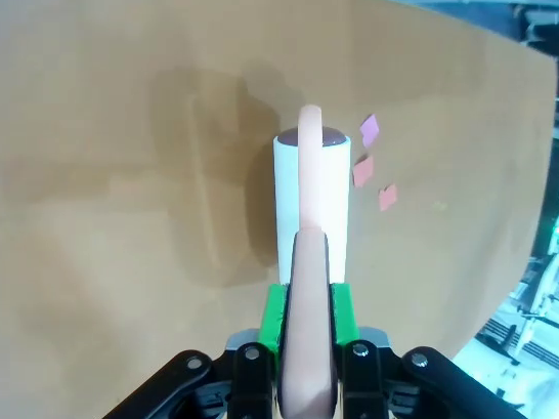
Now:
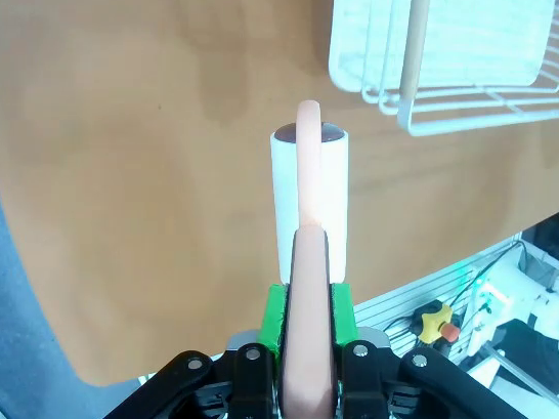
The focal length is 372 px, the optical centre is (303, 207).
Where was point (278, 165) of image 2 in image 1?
moved
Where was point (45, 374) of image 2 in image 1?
out of view
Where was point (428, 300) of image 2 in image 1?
hidden
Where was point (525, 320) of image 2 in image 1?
[493, 392]
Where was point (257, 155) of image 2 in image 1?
hidden
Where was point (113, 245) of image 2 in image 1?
out of view
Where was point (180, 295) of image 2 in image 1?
out of view
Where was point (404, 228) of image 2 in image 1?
hidden
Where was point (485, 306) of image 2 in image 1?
hidden
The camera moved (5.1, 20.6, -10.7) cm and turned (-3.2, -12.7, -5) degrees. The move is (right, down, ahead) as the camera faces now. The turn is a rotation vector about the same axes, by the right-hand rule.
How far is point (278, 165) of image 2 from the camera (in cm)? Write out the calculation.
In image 1: it moved, so can't triangulate
Depth by eye ≈ 19.0 cm
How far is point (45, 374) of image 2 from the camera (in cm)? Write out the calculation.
In image 1: out of view, so can't triangulate
Depth by eye ≈ 115.7 cm
